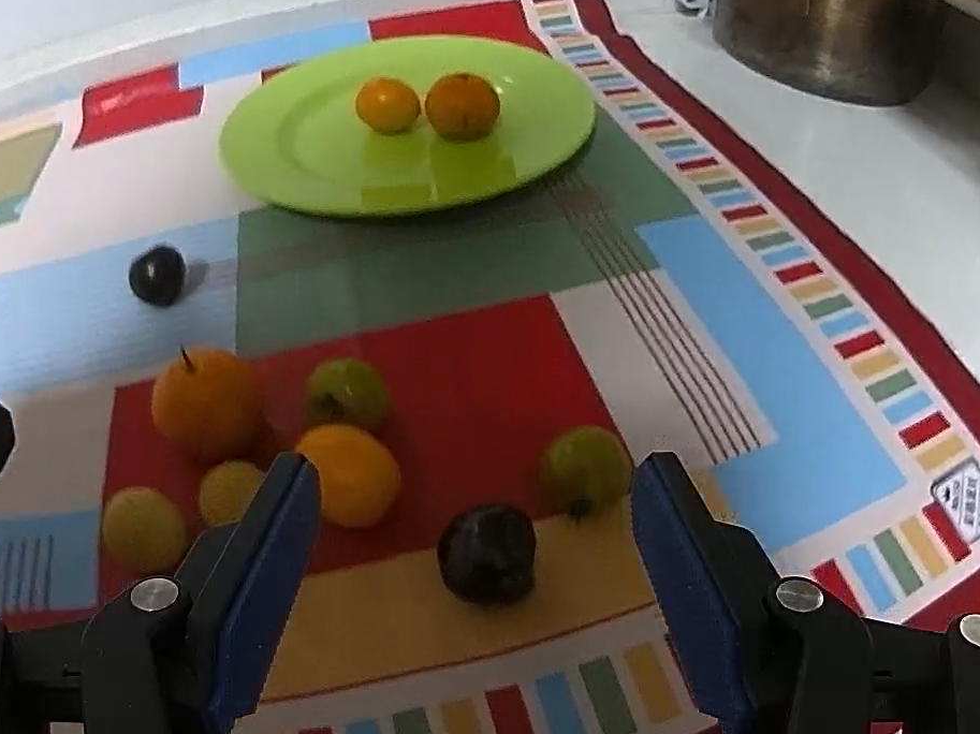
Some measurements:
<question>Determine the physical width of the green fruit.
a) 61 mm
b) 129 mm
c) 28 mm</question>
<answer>c) 28 mm</answer>
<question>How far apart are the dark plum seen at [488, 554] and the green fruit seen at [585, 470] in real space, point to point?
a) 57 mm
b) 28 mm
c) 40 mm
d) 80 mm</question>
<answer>c) 40 mm</answer>
